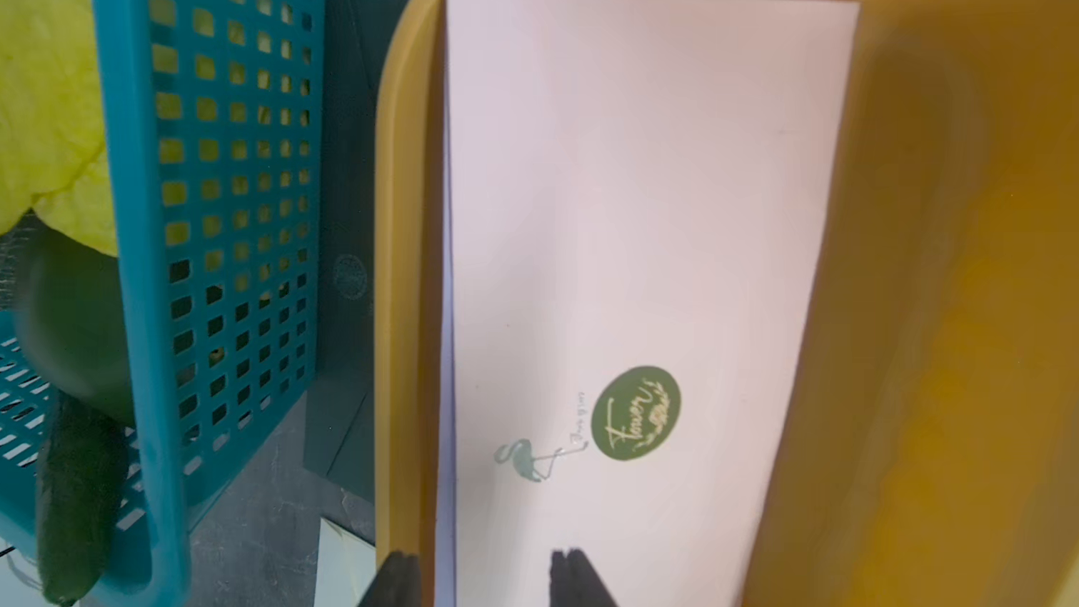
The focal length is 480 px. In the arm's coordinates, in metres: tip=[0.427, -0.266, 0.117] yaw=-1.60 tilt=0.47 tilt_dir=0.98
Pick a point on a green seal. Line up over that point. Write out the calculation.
Green seal: at (637, 406)
Spot straight below the gripper: (548, 446)
Gap right in the image: about 0.023 m
Gap up in the image: about 0.008 m
Image right, in the arm's axes = (cos(yaw), sin(yaw)) = (cos(-1.60), sin(-1.60)) = (-0.029, -1.000)
Image up, in the arm's axes = (-sin(yaw), cos(yaw)) = (1.000, -0.029)
Move = gap right * image right + gap up * image up = 0.023 * (-0.029, -1.000) + 0.008 * (1.000, -0.029) = (0.007, -0.023) m
Goal = tip + move = (0.427, -0.266) + (0.007, -0.023) = (0.434, -0.289) m
Distance to move = sqrt(0.007^2 + (-0.023)^2) = 0.024 m
Lined up before moving (within 0.02 m)? 0.024 >= 0.02, so no
